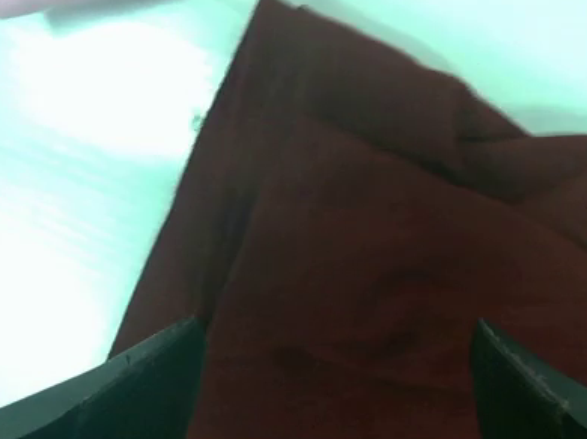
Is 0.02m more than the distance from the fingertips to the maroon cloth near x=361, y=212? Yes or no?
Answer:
no
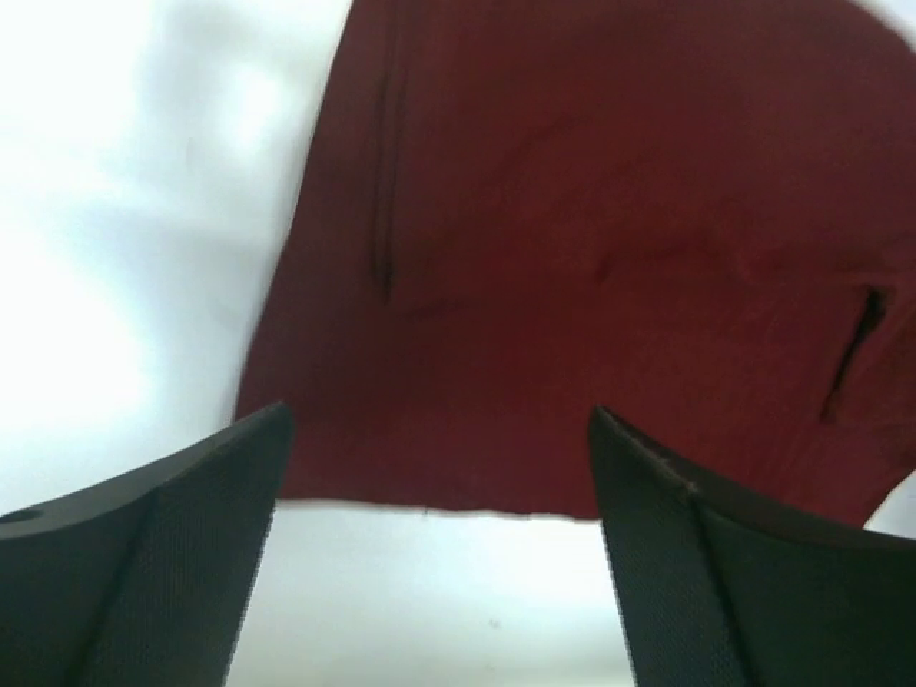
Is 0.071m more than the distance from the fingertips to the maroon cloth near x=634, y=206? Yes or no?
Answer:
no
